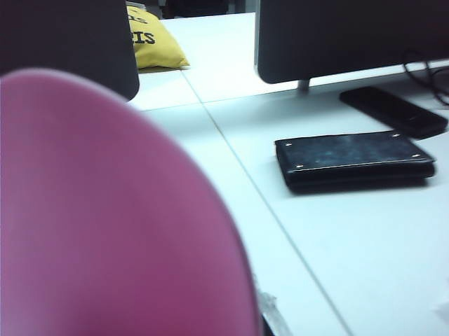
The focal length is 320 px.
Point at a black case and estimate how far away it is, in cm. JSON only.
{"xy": [379, 155], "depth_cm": 37.0}
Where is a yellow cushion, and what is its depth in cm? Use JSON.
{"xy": [156, 49], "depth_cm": 67.9}
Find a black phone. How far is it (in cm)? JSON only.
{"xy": [418, 122], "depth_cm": 46.5}
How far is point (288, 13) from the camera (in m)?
0.51
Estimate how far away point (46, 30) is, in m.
0.42
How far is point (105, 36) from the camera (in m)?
0.45
